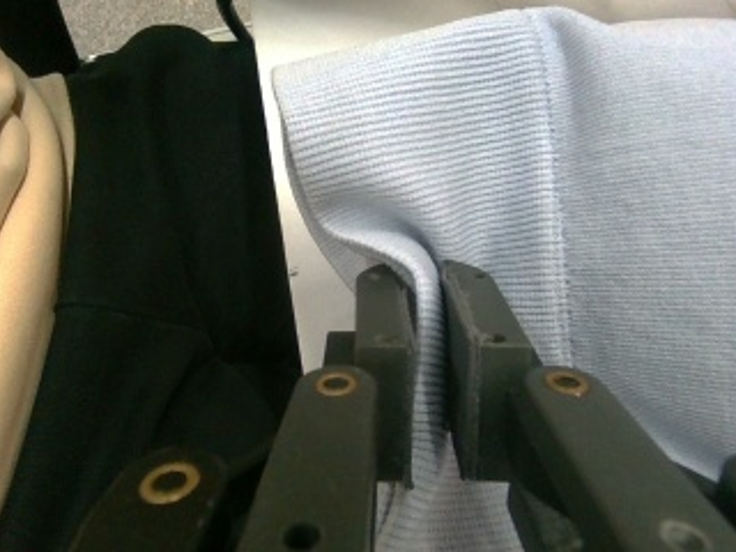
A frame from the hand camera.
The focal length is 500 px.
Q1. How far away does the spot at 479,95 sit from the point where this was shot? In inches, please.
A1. 5.1 inches

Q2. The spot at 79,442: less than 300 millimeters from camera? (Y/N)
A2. Y

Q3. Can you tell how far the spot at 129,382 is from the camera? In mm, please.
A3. 235 millimeters

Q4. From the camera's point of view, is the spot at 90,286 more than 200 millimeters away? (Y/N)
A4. Y

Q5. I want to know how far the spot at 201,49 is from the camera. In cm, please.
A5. 32.5 centimeters

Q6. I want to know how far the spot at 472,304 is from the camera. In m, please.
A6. 0.092 meters

